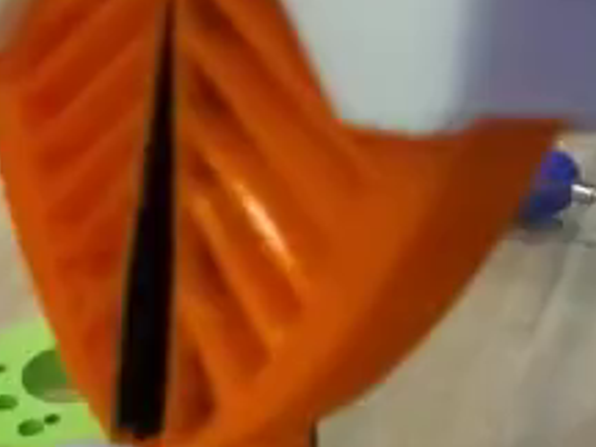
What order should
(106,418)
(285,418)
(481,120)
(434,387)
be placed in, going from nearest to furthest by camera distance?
(481,120) → (285,418) → (106,418) → (434,387)

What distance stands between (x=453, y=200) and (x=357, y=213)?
0.037 feet

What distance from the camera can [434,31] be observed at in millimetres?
100

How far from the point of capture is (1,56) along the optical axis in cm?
15.7

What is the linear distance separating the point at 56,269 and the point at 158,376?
23 millimetres

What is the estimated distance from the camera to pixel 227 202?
132 millimetres

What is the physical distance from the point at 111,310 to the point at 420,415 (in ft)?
0.95

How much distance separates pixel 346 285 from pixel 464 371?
0.34 meters

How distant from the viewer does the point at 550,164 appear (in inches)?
21.14

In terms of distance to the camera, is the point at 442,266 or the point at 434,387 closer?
the point at 442,266

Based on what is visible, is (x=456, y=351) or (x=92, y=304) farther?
(x=456, y=351)

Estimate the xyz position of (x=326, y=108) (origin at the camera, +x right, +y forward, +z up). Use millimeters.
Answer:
(3, 118, 13)

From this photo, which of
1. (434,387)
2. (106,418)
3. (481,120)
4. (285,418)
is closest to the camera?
(481,120)

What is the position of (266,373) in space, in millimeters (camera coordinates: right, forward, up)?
(-4, 129, -19)

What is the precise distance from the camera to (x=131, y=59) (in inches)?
5.50

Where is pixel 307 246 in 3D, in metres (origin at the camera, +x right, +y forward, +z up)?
(0.001, 0.123, -0.003)

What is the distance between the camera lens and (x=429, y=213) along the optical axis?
11.1cm

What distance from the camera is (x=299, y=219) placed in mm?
124

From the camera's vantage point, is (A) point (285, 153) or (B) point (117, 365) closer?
(A) point (285, 153)

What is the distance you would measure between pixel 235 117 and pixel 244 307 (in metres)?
0.03

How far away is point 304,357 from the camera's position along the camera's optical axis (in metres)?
0.12

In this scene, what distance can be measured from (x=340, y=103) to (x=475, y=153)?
0.051ft

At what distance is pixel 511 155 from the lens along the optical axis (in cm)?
11.4
